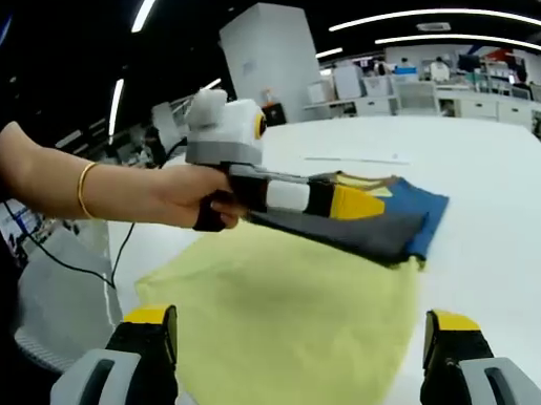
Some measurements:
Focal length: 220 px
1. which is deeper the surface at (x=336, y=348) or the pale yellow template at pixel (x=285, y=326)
The pale yellow template at pixel (x=285, y=326).
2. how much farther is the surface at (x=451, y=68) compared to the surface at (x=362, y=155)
About 308 cm.
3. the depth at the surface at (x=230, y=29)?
About 274 cm.
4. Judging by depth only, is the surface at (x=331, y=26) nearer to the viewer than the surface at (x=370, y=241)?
No.
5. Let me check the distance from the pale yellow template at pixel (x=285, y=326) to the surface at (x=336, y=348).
About 6 cm.
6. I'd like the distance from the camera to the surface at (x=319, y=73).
About 317 cm.
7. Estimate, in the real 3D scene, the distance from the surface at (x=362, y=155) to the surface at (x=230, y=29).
About 357 cm.
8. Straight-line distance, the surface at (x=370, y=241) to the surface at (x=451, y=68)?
About 671 cm.
